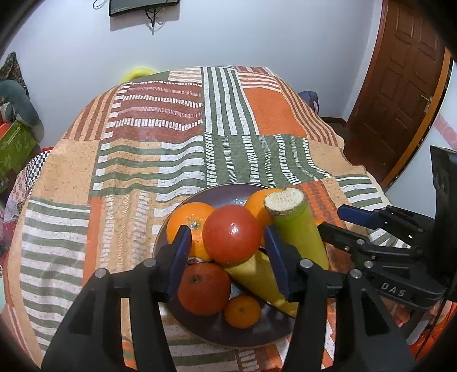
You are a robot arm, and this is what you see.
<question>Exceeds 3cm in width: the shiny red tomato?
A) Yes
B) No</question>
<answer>A</answer>
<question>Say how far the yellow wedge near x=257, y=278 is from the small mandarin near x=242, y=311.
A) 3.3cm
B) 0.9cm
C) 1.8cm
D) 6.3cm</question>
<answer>A</answer>
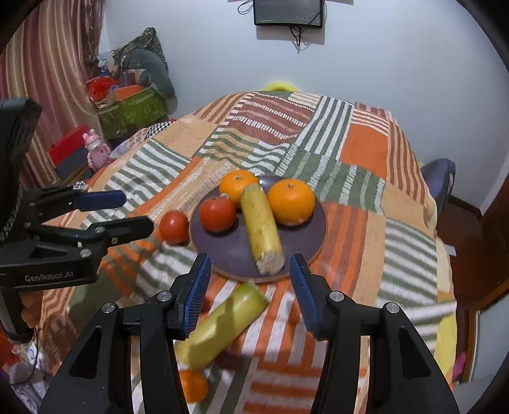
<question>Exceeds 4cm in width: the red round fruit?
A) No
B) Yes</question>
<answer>B</answer>
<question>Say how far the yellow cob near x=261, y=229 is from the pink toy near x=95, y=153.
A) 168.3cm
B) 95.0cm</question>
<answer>B</answer>
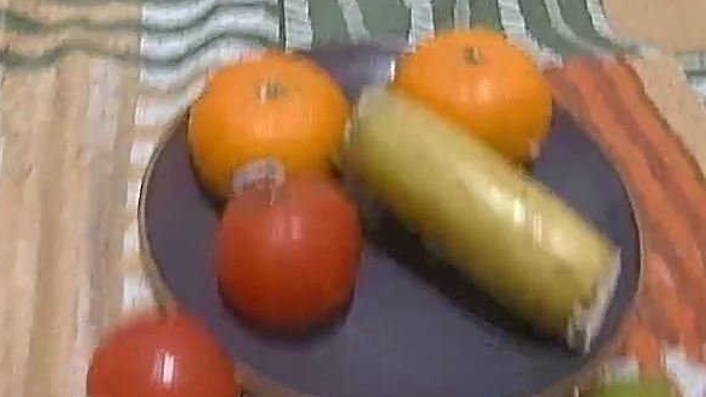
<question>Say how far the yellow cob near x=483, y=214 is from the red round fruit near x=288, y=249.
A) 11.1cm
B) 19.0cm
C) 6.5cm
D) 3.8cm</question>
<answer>C</answer>
